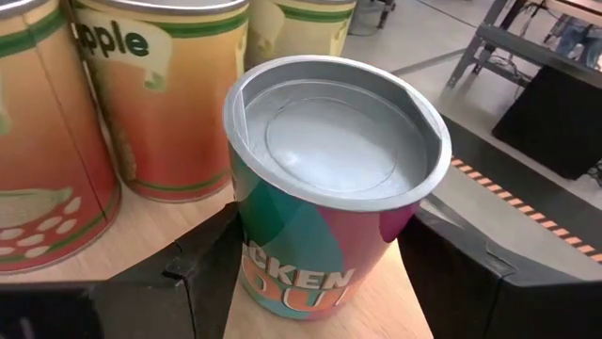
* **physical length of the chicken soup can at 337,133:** 85 millimetres
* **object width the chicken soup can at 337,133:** 58 millimetres
